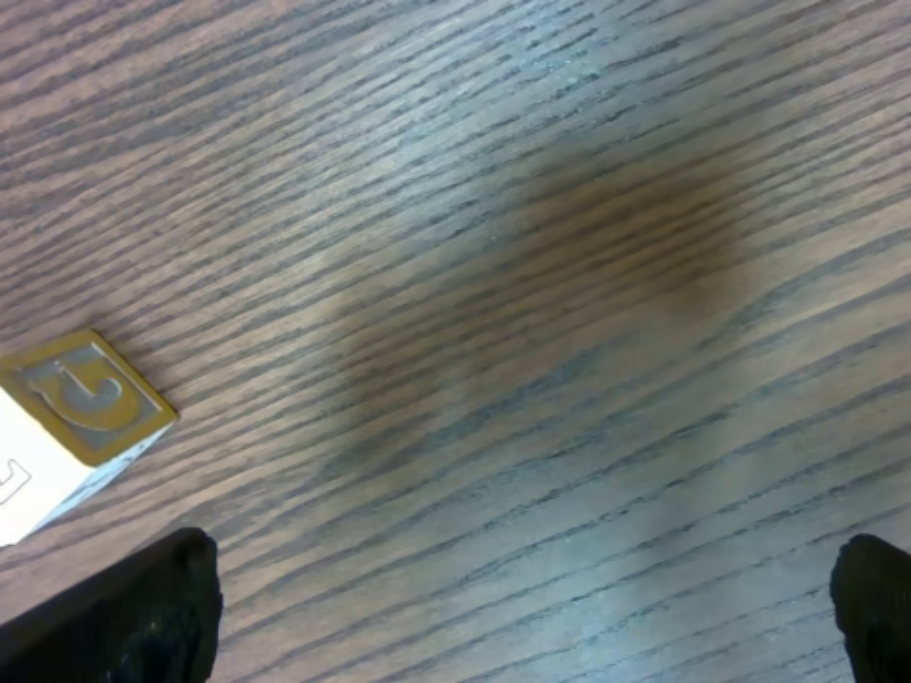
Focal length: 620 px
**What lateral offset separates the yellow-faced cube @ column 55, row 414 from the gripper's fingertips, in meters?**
My estimate is 0.107 m to the left.

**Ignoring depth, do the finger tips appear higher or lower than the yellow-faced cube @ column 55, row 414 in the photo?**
The finger tips are lower in the photo.

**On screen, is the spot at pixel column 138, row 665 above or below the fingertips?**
In the camera image, the spot at pixel column 138, row 665 is below the fingertips.

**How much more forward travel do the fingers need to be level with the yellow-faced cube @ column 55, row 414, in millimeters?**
Still 43 mm.

